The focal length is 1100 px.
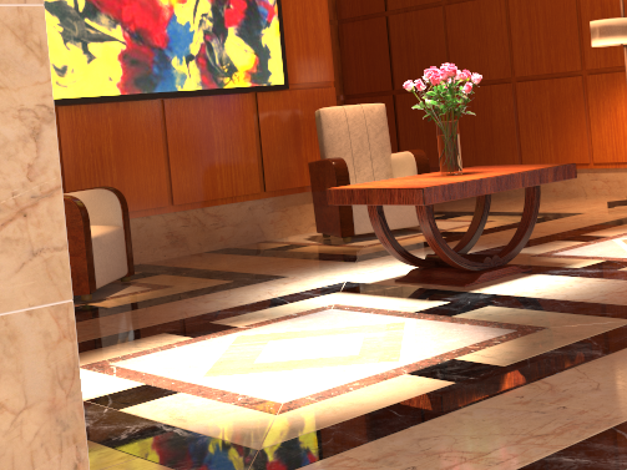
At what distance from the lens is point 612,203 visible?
8343mm

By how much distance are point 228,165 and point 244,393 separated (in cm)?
447

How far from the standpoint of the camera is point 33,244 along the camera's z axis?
225cm

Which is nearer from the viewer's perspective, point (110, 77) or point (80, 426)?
point (80, 426)

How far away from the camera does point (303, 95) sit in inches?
338

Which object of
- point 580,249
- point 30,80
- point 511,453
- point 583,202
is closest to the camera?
point 30,80

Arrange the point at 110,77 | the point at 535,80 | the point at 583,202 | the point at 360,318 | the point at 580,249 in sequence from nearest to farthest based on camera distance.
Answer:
the point at 360,318 < the point at 580,249 < the point at 110,77 < the point at 583,202 < the point at 535,80

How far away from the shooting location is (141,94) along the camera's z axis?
301 inches

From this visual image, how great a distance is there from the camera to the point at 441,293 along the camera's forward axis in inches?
212

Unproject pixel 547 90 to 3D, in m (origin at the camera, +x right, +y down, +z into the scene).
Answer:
(2.06, -1.27, 9.53)

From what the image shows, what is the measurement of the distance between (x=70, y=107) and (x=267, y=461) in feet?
15.7

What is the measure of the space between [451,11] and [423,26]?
0.41m

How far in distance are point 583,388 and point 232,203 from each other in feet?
16.7

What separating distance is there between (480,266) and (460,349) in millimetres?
1530

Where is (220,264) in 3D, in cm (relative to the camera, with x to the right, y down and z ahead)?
(-60, 19, 732)

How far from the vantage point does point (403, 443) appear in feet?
10.2

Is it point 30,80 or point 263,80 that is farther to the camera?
point 263,80

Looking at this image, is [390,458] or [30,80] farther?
[390,458]

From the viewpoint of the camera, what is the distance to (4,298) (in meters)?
2.22

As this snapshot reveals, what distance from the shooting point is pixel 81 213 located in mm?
6223

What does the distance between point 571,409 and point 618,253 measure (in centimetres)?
301

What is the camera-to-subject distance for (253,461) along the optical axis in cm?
309

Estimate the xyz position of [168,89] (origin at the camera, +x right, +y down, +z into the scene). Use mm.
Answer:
(-1008, -1022, 7775)
